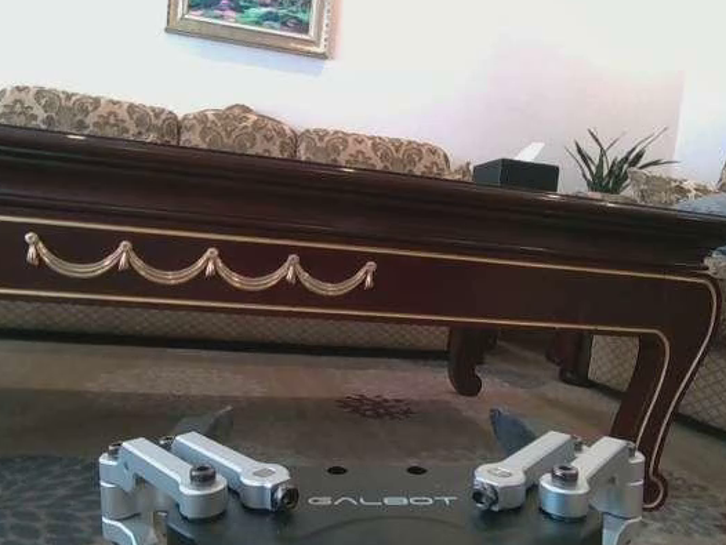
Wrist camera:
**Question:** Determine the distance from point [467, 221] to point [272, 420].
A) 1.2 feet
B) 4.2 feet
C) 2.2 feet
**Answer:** C)

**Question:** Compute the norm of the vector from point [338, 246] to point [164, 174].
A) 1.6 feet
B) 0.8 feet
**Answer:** B)

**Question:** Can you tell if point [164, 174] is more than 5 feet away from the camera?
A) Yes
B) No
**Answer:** B)

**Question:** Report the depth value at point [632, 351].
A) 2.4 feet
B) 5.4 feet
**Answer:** B)

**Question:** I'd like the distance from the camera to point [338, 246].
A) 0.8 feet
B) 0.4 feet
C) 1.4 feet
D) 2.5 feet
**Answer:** D)

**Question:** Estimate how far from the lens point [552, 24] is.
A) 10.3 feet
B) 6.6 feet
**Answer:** A)

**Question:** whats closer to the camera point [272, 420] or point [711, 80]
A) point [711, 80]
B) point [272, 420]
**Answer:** B)

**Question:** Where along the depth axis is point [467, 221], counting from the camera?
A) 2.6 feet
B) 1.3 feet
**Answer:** A)

